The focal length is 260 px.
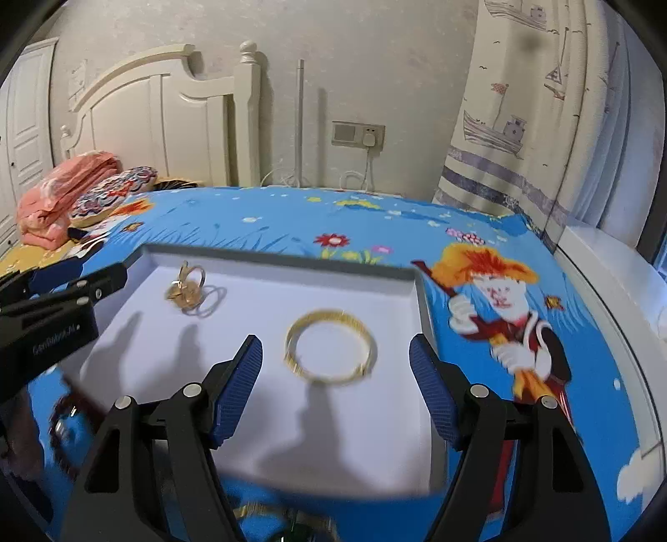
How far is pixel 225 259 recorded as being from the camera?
22.8 cm

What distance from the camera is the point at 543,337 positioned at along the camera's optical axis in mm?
190

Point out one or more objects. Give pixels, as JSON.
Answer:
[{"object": "gold bangle", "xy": [334, 314]}]

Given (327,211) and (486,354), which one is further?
(327,211)

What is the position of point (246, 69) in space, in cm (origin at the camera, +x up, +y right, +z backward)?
(67.7, -29.1, -60.1)

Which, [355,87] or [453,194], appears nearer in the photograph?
[453,194]

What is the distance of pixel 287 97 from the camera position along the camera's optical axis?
71.7 centimetres

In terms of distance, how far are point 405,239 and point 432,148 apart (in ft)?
2.091

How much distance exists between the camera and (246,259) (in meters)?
0.225

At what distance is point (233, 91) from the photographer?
2.160 ft

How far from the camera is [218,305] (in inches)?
8.12

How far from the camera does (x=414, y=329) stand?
0.190 meters

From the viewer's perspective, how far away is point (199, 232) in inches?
12.36

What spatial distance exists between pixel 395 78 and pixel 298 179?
48.3 cm

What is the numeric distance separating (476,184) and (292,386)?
574 mm

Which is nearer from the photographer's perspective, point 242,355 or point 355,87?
point 242,355

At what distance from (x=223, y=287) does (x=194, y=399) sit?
172mm

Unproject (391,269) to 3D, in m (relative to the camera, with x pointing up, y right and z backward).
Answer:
(0.006, 0.047, -0.213)
